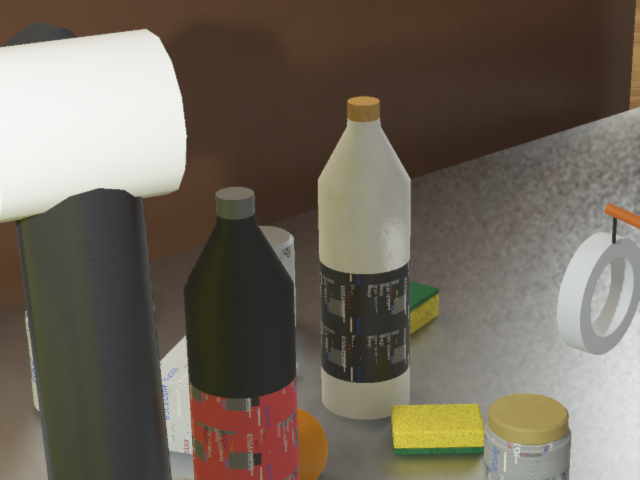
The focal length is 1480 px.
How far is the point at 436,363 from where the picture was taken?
5.126 ft

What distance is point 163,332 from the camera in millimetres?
1645

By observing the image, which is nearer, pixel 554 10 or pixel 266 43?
pixel 266 43

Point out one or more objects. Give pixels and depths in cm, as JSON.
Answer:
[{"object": "bottle", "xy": [241, 351], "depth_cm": 115.3}, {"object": "jar", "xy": [527, 439], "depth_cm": 123.7}]

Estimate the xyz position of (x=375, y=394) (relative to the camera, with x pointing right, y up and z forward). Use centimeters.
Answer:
(5.4, -15.0, 144.3)

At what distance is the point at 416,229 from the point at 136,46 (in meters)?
1.071

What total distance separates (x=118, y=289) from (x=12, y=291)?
3.079 ft

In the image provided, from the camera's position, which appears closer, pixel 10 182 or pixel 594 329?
pixel 10 182

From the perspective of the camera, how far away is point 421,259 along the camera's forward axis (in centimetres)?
182.6

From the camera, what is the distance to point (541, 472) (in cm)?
124.5

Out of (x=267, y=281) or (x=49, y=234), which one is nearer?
(x=49, y=234)

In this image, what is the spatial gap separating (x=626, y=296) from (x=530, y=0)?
96.0cm

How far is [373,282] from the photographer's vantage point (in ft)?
4.587

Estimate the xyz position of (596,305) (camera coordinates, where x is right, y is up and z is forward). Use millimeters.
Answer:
(315, -75, 1691)

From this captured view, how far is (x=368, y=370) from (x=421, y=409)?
63 mm

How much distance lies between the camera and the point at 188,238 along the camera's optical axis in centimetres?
195.2

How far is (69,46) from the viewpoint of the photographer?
2.863 feet

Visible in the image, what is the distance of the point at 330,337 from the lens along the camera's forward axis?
4.716 ft
